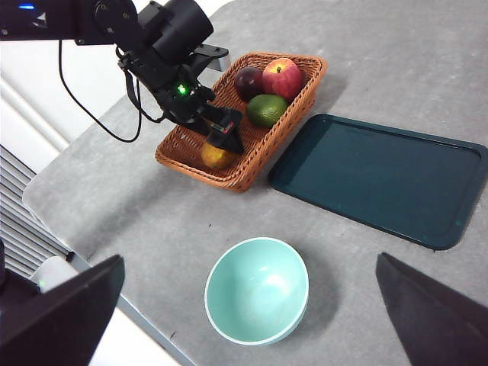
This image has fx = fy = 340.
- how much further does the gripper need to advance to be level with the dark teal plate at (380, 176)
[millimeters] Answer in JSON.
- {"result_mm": 336}
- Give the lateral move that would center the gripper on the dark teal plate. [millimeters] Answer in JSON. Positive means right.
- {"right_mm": 178}
